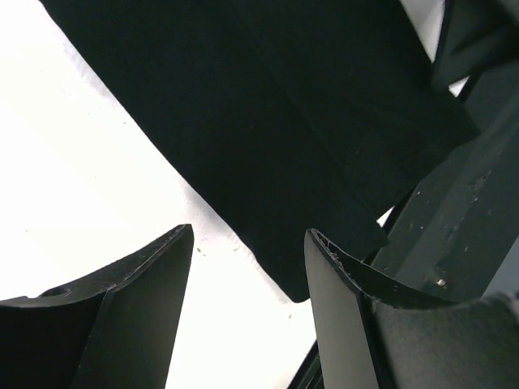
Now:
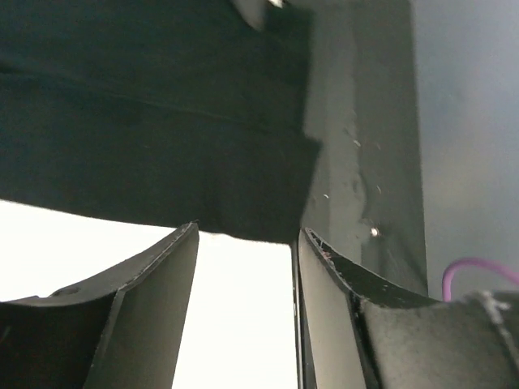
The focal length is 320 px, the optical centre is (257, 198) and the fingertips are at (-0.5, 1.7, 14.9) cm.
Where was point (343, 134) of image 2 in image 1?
[468, 184]
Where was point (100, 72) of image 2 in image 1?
out of view
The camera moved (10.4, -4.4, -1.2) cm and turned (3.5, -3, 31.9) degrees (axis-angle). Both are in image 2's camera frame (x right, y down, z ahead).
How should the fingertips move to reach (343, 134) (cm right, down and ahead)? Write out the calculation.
In image 1: (468, 184)
Lens distortion: small
Corrected for the turn = (468, 184) rotated by (-3.5, 3, -31.9) degrees = (454, 86)
Shift in x = 454 - 343 = 111 px
Pixels from centre = 454 - 257 = 197 px
Depth = (focal length * move right - pixels from centre * move ahead) / shift = (320 * 10.4 - 197 * (-1.2)) / 111 = (3328 - (-236.4)) / 111 = 3564.4 / 111 = 32.1 cm
Right of the camera = (x - centre x) * depth / focal length = (343 - 257) * 32.1 / 320 = 8.6 cm
Down from the camera = (y - centre y) * depth / focal length = (134 - 198) * 32.1 / 320 = -6.4 cm
Offset = (right, down, depth) - fingertips = (8.6, -6.4, 32.1) - (-0.5, 1.7, 14.9) = (9.1, -8.1, 17.2) cm
Between the fingers? no
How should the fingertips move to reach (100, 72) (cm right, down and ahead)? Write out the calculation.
In image 1: out of view, so can't triangulate
Depth: about 28.0 cm
Right of the camera: about -14.0 cm
Down from the camera: about -11.1 cm
Offset = (right, down, depth) - fingertips = (-14.0, -11.1, 28.0) - (-0.5, 1.7, 14.9) = (-13.5, -12.8, 13.1) cm
Between the fingers? no
